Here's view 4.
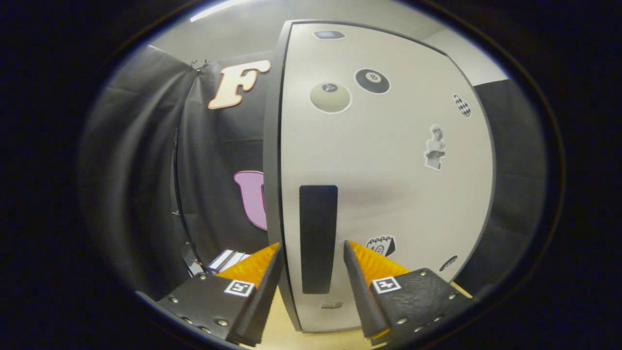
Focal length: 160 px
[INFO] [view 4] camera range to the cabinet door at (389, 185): 143 millimetres
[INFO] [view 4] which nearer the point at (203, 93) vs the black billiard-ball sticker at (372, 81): The black billiard-ball sticker at (372, 81)
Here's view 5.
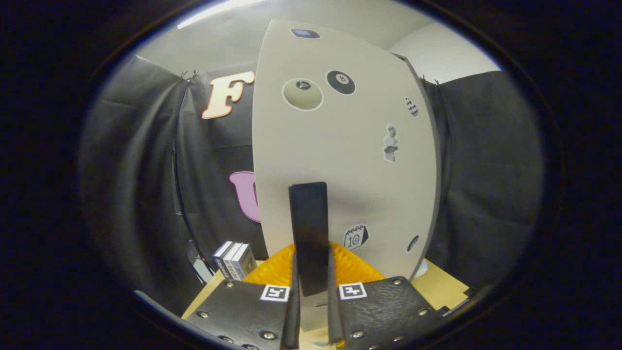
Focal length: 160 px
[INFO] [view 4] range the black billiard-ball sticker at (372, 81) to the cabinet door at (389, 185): 133 millimetres
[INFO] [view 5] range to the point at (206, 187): 636 millimetres
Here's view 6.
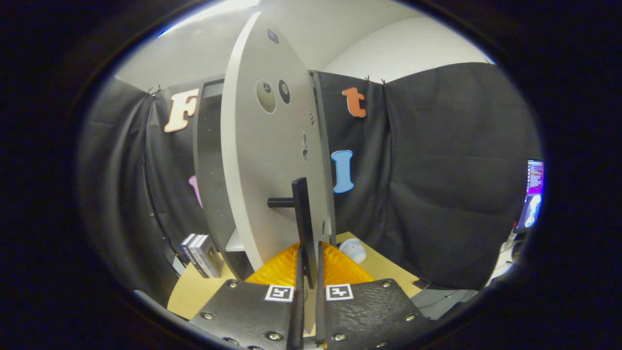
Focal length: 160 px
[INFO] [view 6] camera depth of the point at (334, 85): 942 millimetres
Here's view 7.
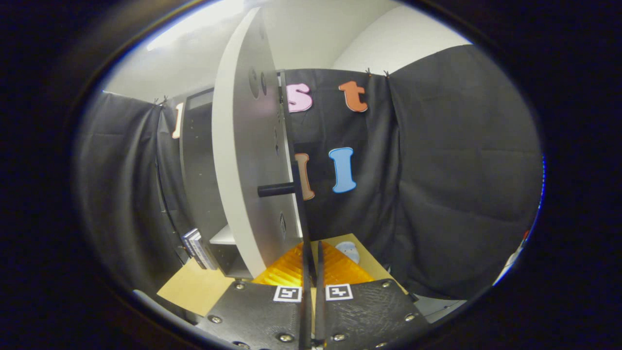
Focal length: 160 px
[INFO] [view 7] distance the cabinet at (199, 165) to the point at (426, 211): 1269 millimetres
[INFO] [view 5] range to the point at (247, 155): 649 millimetres
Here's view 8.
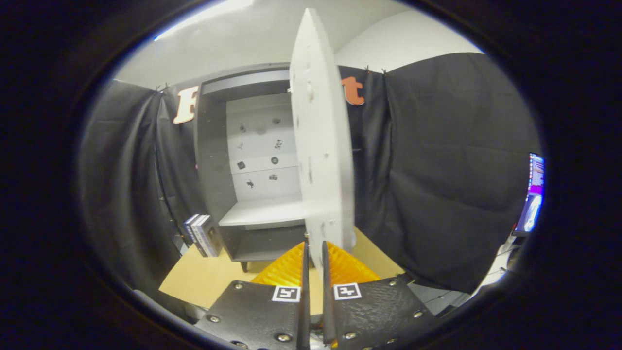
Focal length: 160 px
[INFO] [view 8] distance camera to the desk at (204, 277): 483 millimetres
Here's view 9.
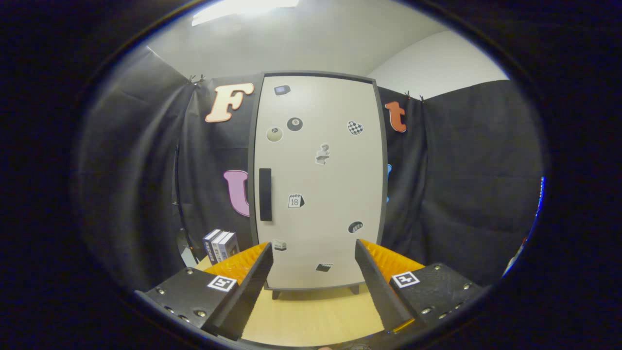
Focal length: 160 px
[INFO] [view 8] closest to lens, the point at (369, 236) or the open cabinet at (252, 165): The open cabinet at (252, 165)
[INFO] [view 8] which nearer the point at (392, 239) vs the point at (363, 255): The point at (363, 255)
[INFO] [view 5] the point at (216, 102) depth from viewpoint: 577 millimetres
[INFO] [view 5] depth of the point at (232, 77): 562 millimetres
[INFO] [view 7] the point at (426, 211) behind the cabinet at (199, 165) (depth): 347 millimetres
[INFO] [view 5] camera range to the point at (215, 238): 665 millimetres
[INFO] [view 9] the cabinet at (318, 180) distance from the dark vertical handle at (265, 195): 141 millimetres
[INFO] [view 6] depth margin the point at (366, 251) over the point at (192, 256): 362 millimetres
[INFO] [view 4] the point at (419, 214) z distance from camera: 147 millimetres
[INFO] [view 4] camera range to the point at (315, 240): 142 millimetres
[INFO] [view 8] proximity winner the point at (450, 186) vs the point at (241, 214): The point at (241, 214)
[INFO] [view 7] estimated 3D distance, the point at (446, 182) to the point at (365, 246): 817 millimetres
